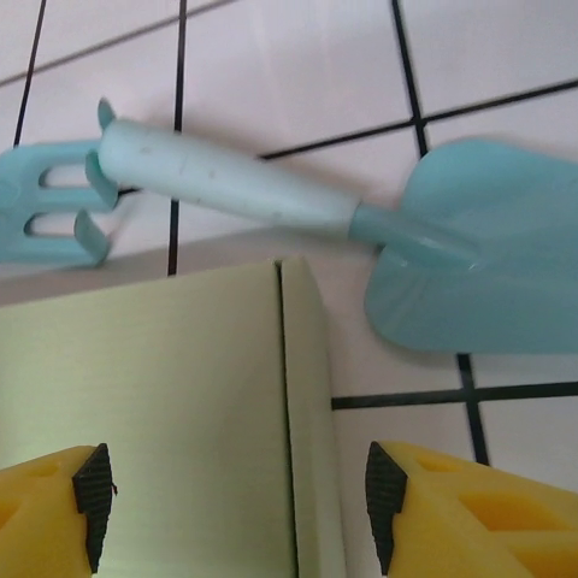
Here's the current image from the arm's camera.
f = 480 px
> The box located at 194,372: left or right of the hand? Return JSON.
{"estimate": "left"}
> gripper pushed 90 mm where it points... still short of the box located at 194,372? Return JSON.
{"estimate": false}
